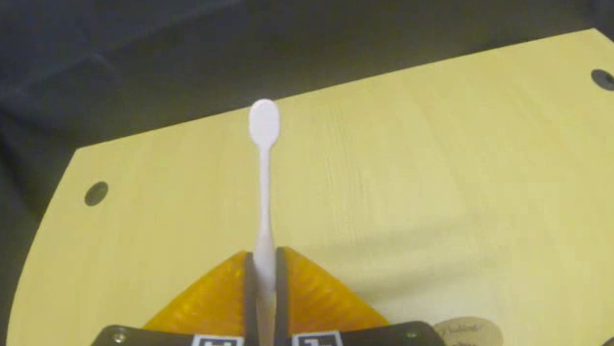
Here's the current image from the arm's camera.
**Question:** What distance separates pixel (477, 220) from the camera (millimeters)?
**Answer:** around 276 mm

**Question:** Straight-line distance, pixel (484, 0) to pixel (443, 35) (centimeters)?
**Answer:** around 10.0 cm

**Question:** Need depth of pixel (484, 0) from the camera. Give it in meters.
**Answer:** around 0.371 m

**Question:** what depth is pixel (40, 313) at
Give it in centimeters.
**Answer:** around 30.7 cm

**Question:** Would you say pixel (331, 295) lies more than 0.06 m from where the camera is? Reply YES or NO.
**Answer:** YES

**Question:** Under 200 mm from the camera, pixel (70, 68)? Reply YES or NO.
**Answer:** NO

